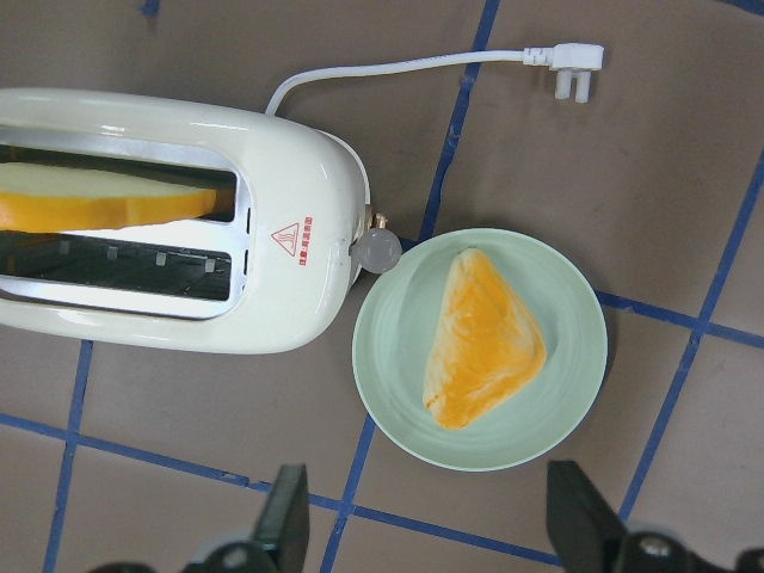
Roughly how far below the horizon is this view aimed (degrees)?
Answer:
79
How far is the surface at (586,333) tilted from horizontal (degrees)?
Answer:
35
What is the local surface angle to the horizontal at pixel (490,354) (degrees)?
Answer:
6
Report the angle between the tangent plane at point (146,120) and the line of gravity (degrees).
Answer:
83
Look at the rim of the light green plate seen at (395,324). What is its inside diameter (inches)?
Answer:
7
